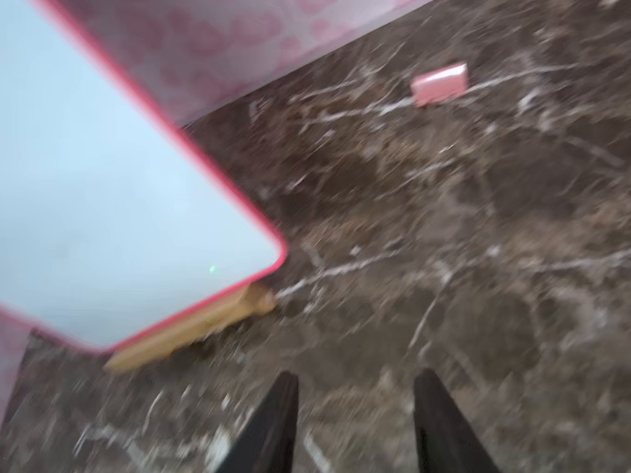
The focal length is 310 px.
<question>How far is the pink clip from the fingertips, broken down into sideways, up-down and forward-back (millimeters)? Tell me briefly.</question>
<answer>89 mm to the right, 54 mm up and 267 mm forward from the fingertips.</answer>
